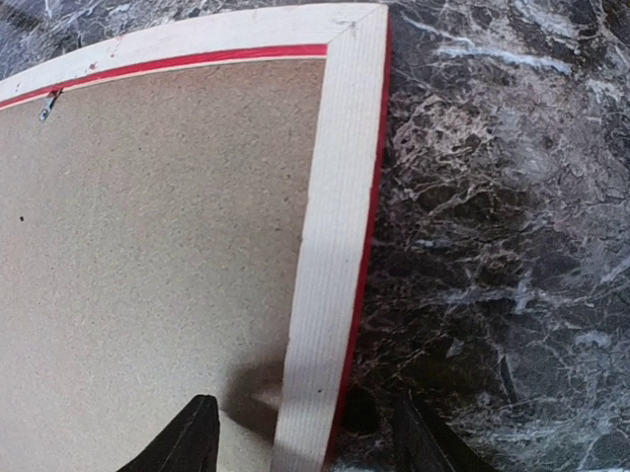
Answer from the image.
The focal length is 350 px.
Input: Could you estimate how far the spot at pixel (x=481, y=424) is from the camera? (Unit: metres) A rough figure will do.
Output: 0.09 metres.
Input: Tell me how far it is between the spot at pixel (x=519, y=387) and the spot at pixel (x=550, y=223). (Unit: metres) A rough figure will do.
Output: 0.05 metres.
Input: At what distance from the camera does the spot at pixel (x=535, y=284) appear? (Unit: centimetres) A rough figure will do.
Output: 9 centimetres.
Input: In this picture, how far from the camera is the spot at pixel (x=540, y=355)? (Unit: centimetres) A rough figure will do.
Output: 9 centimetres.
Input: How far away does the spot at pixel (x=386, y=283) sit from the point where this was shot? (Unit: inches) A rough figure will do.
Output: 4 inches.
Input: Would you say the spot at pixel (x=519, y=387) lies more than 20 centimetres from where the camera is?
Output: No.
